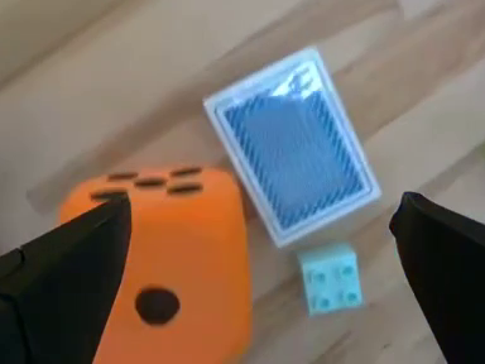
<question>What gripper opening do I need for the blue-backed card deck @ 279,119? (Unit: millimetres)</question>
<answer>I'd say 66mm.</answer>
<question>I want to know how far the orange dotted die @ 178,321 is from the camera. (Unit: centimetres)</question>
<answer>It's about 16.4cm away.</answer>
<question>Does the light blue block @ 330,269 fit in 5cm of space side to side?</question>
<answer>yep</answer>
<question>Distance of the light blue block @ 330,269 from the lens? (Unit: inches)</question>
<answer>Close to 9.1in.</answer>
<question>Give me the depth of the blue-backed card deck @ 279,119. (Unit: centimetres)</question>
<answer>It's about 21.8cm away.</answer>
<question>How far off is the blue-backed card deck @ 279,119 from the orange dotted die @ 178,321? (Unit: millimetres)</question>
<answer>They're about 111mm apart.</answer>
